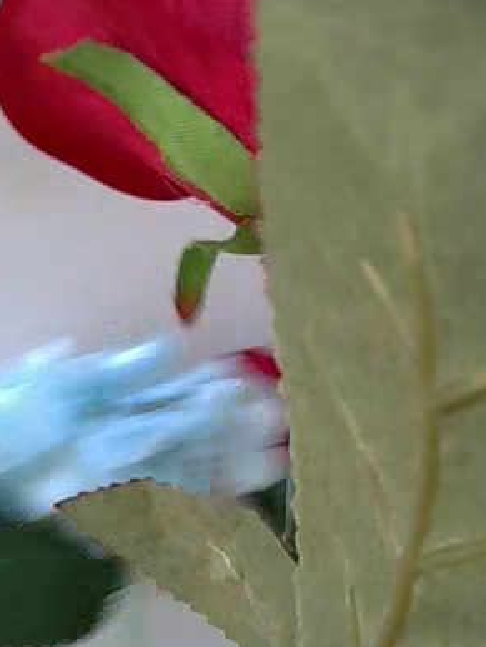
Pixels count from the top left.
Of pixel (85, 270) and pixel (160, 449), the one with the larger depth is pixel (85, 270).
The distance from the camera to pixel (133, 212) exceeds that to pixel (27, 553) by 13 cm.
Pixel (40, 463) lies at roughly 26 cm from the camera.
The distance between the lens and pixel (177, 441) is 26 cm.
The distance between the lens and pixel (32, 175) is 36 cm.
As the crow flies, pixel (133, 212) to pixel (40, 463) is 17 cm.
